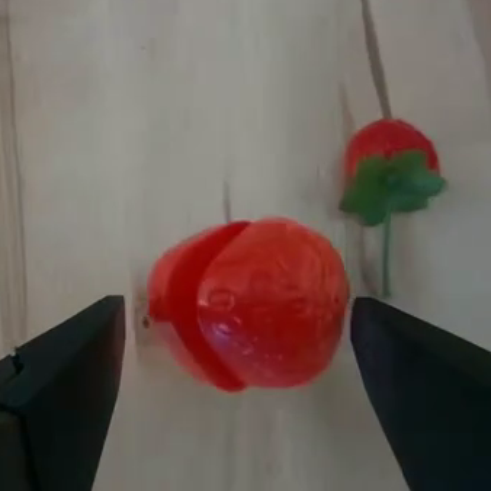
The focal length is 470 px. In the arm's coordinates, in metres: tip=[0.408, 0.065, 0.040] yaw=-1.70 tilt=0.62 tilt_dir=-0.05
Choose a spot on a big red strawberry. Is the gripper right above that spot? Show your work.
Big red strawberry: at (253, 324)
Going straight down, the gripper lands at: (240, 316)
Error right in the image ~ 0.002 m
Error up in the image ~ -0.003 m
Image right, in the arm's axes = (cos(yaw), sin(yaw)) = (cos(-1.70), sin(-1.70)) = (-0.129, -0.992)
Image up, in the arm's axes = (-sin(yaw), cos(yaw)) = (0.992, -0.129)
Move = error right * image right + error up * image up = 0.002 * (-0.129, -0.992) + (-0.003) * (0.992, -0.129) = (-0.003, -0.002) m
New position = tip + move = (0.408, 0.065) + (-0.003, -0.002) = (0.405, 0.063) m
Distance to move = sqrt((-0.003)**2 + (-0.002)**2) = 0.004 m
Lined up (within 0.02 m)? 0.004 < 0.02, so yes
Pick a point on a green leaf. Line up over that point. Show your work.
Green leaf: at (390, 157)
Going straight down, the gripper lands at: (240, 316)
Error right in the image ~ 0.042 m
Error up in the image ~ 0.044 m
Image right, in the arm's axes = (cos(yaw), sin(yaw)) = (cos(-1.70), sin(-1.70)) = (-0.129, -0.992)
Image up, in the arm's axes = (-sin(yaw), cos(yaw)) = (0.992, -0.129)
Move = error right * image right + error up * image up = 0.042 * (-0.129, -0.992) + 0.044 * (0.992, -0.129) = (0.038, -0.047) m
New position = tip + move = (0.408, 0.065) + (0.038, -0.047) = (0.446, 0.018) m
Distance to move = sqrt(0.038**2 + (-0.047)**2) = 0.060 m
Lined up already (within 0.02 m)? 0.060 >= 0.02, so no
